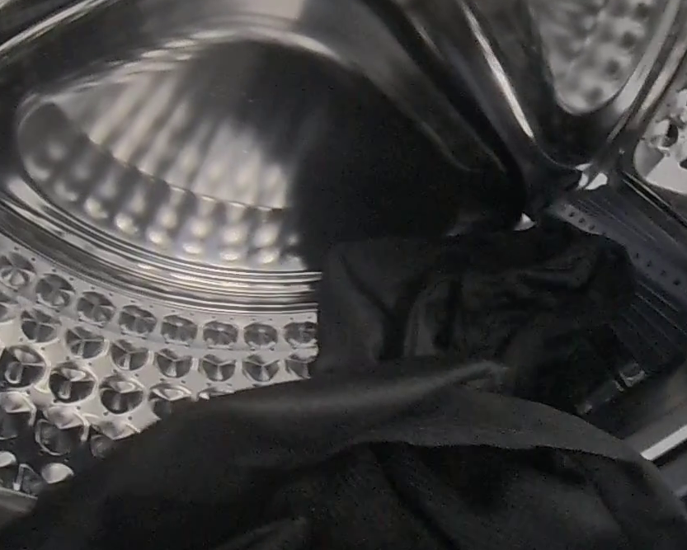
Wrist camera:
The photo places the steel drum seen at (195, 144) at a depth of 25.9 centimeters.
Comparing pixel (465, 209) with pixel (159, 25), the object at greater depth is pixel (465, 209).
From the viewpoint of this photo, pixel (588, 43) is 24.3 centimeters away.
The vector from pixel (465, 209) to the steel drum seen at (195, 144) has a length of 18.4 centimeters.
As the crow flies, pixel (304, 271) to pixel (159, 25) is 17.9 centimeters.
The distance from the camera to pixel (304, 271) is 31.6 centimeters.
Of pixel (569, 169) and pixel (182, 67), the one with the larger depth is pixel (569, 169).
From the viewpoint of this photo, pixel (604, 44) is 24.1 centimeters away.
